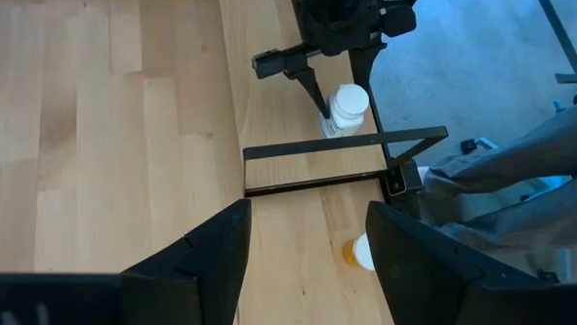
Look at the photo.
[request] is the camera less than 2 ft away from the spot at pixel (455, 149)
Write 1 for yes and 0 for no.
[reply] 0
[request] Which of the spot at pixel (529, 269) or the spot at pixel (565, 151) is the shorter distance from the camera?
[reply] The spot at pixel (565, 151).
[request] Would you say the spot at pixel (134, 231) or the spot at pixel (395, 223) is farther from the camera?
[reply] The spot at pixel (134, 231).
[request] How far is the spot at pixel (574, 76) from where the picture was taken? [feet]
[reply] 5.3 ft.
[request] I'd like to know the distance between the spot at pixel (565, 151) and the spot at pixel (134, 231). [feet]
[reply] 3.1 ft.
